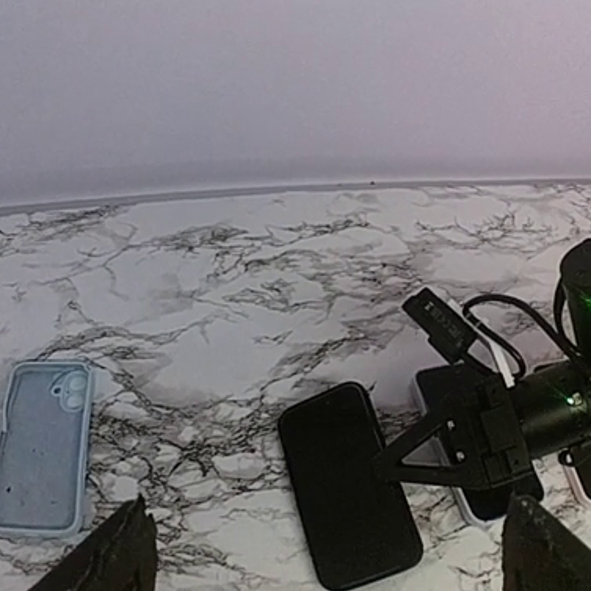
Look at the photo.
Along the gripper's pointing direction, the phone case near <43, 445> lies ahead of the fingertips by 0.201 meters.
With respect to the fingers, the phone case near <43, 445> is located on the left.
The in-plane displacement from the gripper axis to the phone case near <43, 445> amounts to 0.222 meters left and 0.197 meters down.
